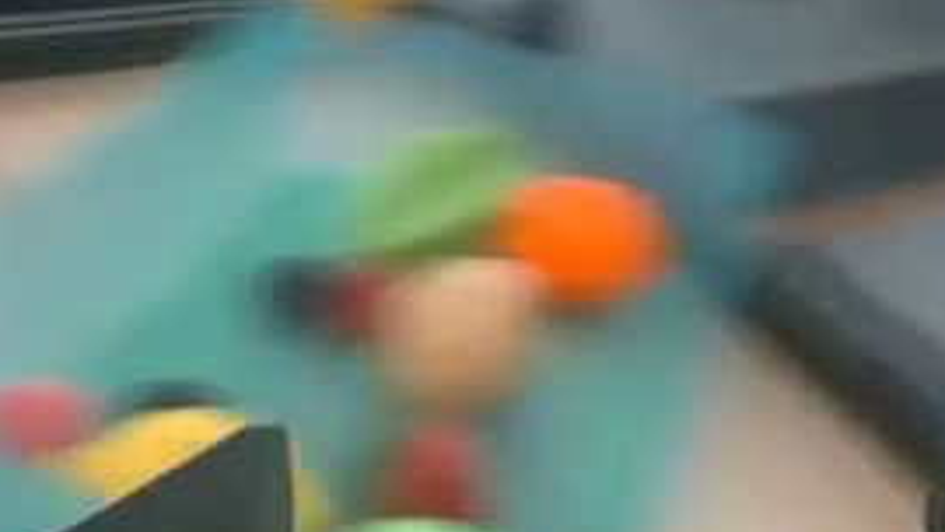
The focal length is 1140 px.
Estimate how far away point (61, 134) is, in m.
0.45
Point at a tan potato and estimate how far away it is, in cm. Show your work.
Location: (463, 309)
Edges: (376, 337), (537, 337)
Apparent size = 537 - 376 = 161 px
Physical size ≈ 4.9 cm
Depth = focal length × physical size / apparent size = 1140 × 4.9 / 161 = 34.7 cm
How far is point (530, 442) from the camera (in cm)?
35.1
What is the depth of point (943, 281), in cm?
210.1
